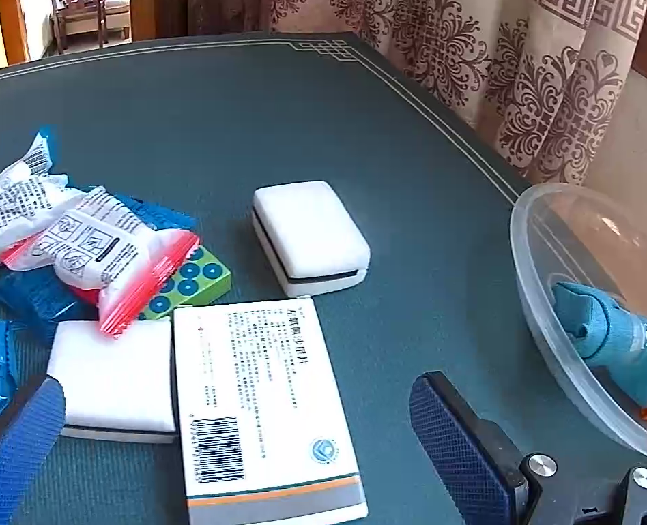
[request] the point at <161, 283> or the point at <25, 18> nearer to camera
[reply] the point at <161, 283>
[request] What is the true 3D distance from the point at <97, 461> to the point at <161, 283> in centimeters?
[reply] 8.3 centimetres
[request] Camera-to-point at <28, 183> range in centimeters?
[reply] 17.5 centimetres
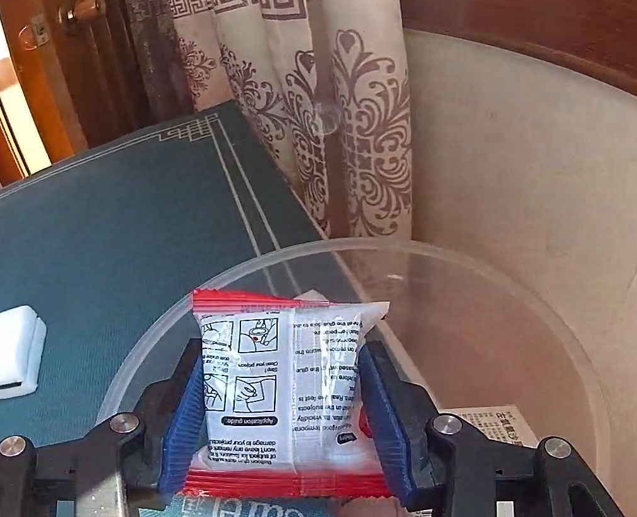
[request] the point at <452, 151> or the point at <290, 395> nearer to camera
[reply] the point at <290, 395>
[request] What is the true 3D distance from the point at <290, 395> to the point at <200, 260> in centimeters?
[reply] 19.8 centimetres
[request] Camera-to-point at <308, 361> range in centimeters?
[reply] 10.1 centimetres
